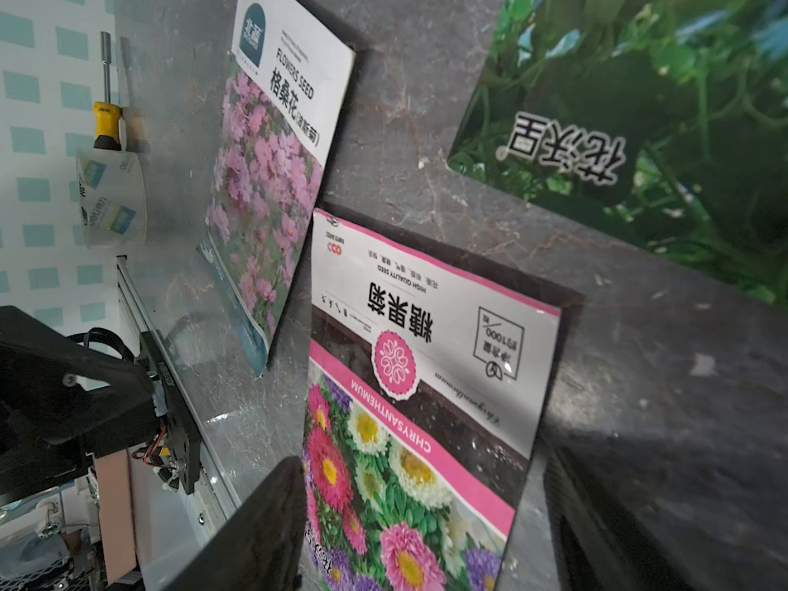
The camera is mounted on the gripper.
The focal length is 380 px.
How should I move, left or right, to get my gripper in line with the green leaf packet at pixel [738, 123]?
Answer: right
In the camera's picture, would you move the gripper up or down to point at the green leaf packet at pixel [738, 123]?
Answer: up
